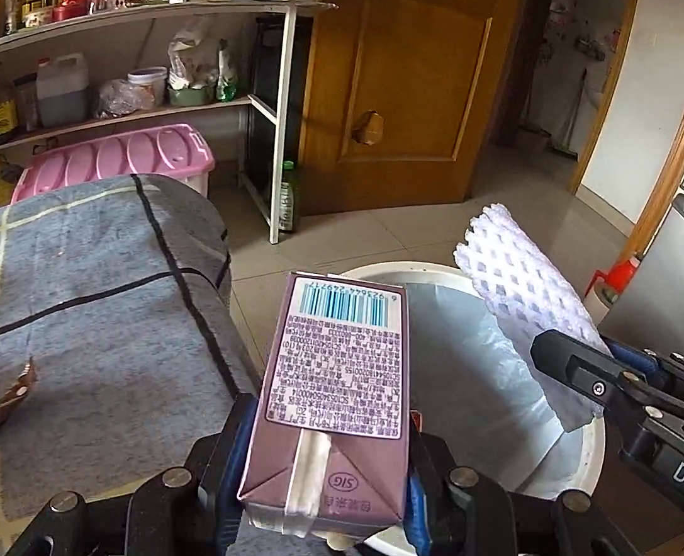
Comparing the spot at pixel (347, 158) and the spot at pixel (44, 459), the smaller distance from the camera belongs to the spot at pixel (44, 459).
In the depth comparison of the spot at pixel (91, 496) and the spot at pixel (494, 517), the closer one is the spot at pixel (494, 517).
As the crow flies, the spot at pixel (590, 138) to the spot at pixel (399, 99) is 160.7 centimetres.
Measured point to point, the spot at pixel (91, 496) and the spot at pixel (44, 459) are 3.9 centimetres apart.
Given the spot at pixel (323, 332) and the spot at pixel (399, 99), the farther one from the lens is the spot at pixel (399, 99).
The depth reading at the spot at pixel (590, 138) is 197.2 centimetres.
